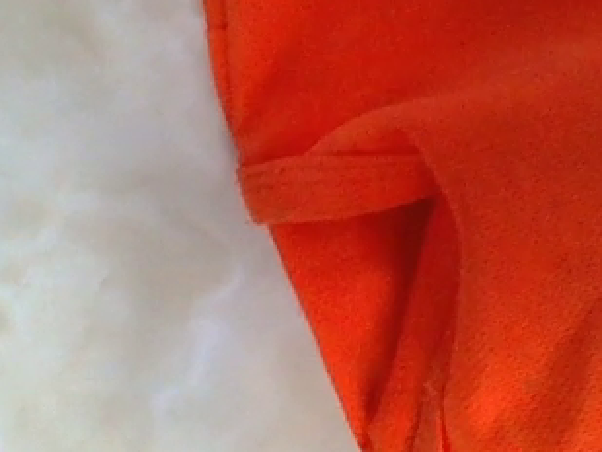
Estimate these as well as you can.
depth separation point 585,57 to point 180,269: 1 inch
point 180,269 distance from point 585,57: 4 inches
far object point 499,295 vs point 373,100: point 373,100
point 433,380 depth value: 7 inches
depth at point 147,223: 7 inches
range to point 16,287: 7 inches
